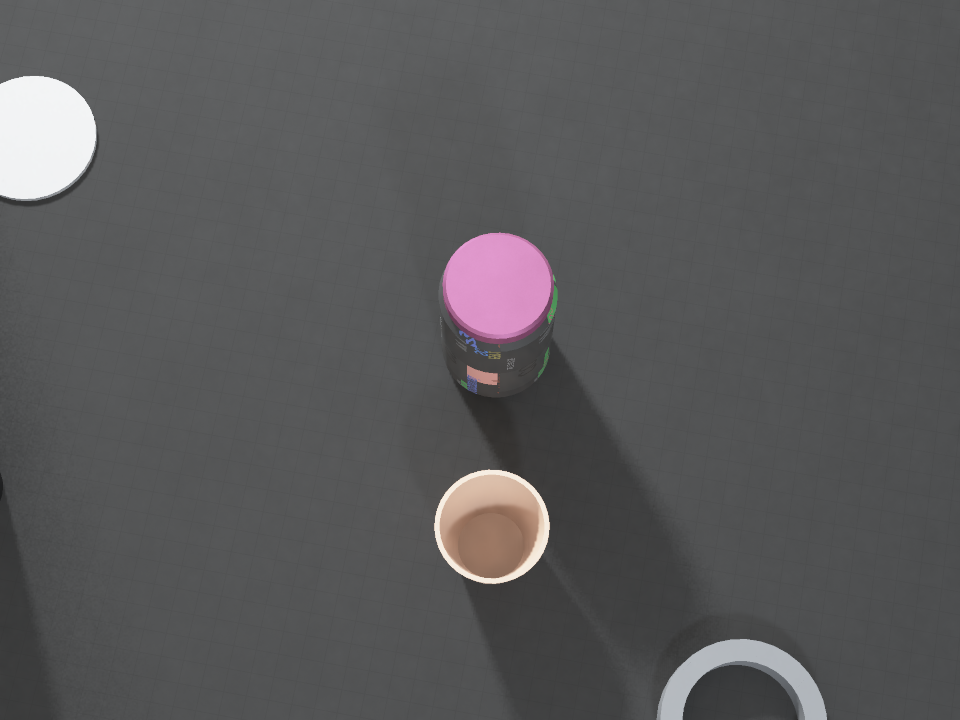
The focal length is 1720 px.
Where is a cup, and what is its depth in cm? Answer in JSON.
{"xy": [491, 526], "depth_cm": 111.7}
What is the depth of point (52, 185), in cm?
118.0
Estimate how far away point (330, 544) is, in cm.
111.7
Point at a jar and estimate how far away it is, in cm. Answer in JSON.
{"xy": [497, 314], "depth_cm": 101.8}
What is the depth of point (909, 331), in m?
1.16
